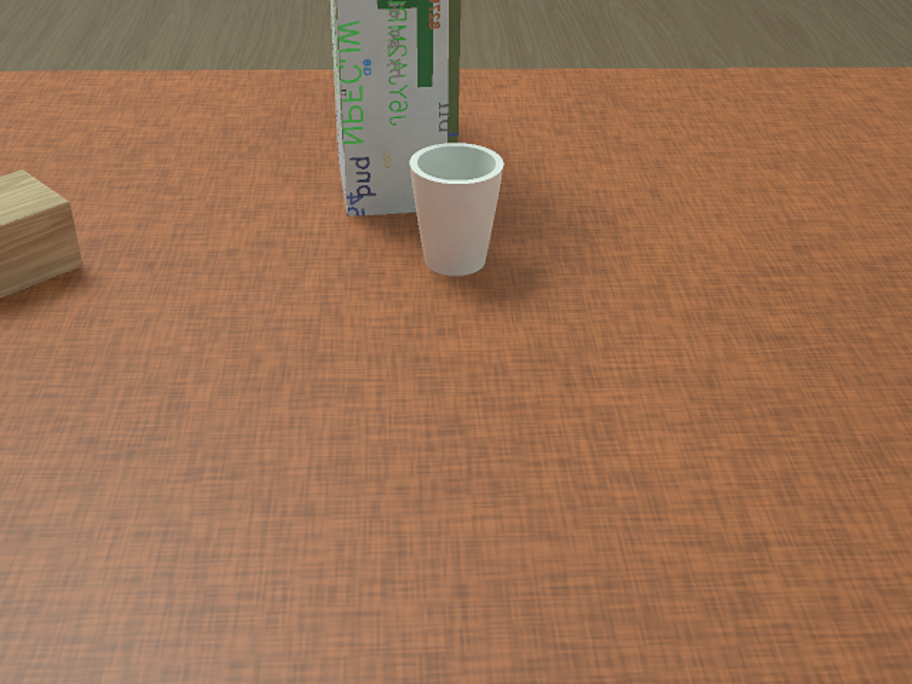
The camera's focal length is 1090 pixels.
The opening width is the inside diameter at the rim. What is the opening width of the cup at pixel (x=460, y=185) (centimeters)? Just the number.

3.8

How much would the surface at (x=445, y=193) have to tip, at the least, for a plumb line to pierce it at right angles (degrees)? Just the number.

84

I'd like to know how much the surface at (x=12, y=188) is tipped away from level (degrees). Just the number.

0

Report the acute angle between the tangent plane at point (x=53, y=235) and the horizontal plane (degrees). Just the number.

90

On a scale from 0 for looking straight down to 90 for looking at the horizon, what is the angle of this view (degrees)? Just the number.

55

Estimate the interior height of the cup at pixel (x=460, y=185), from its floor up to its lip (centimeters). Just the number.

4.9

